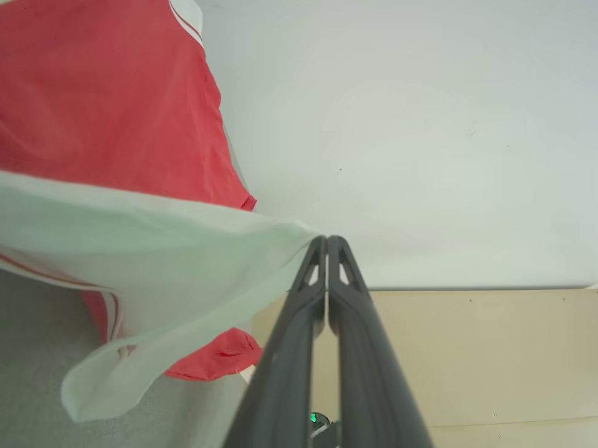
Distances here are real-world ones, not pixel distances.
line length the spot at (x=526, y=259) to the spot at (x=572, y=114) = 55.4 cm
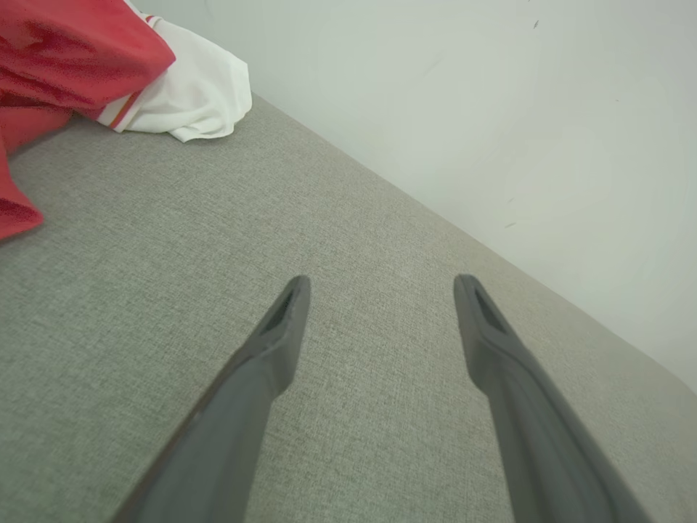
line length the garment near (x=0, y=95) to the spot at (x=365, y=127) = 46.7 cm
